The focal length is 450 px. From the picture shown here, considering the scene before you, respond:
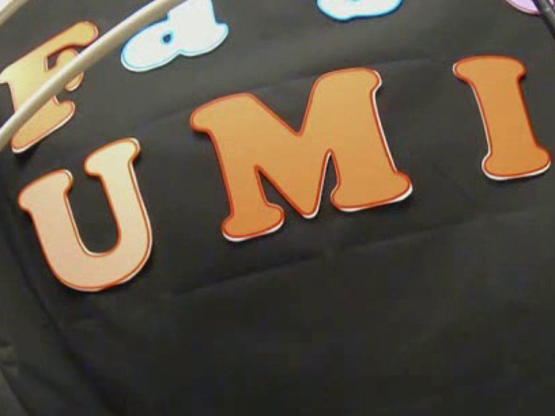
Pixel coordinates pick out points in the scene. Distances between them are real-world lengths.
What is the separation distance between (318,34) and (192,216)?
524mm

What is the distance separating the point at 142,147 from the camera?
911 millimetres

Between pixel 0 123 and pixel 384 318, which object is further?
pixel 0 123

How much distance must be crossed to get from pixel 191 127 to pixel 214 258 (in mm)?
321

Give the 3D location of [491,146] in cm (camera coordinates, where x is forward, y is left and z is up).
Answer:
(83.3, -43.3, 17.3)

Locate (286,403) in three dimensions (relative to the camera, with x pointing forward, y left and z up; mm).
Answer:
(821, -13, -458)

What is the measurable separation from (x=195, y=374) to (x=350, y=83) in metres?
0.77

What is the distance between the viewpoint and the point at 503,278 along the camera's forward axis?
803 millimetres

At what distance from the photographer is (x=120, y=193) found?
0.91 meters

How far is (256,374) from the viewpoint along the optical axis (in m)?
0.83

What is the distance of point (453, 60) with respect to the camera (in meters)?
0.86

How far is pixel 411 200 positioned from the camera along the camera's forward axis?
0.84 meters

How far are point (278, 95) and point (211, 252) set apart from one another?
390 millimetres

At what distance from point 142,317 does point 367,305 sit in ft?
1.57

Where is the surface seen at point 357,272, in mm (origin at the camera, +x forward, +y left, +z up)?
(834, -156, -142)

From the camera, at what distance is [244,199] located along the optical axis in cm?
86.5

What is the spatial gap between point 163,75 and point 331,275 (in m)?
0.62

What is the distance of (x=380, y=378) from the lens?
0.81 m

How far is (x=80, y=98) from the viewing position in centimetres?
95.5
